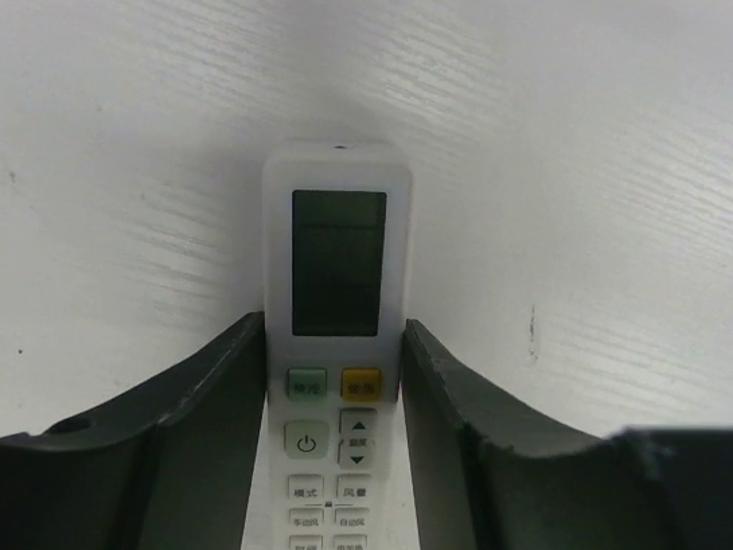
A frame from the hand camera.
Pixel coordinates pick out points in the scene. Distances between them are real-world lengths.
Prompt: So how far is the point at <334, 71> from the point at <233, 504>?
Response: 9.8cm

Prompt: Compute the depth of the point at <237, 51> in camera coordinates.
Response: 12.1cm

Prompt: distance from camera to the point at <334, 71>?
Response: 12.4cm

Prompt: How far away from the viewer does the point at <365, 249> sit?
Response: 11.8cm

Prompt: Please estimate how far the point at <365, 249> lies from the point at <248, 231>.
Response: 3.7cm

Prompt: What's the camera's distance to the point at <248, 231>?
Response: 13.8cm

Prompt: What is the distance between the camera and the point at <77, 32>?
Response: 11.6cm

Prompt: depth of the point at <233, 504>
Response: 10.3cm

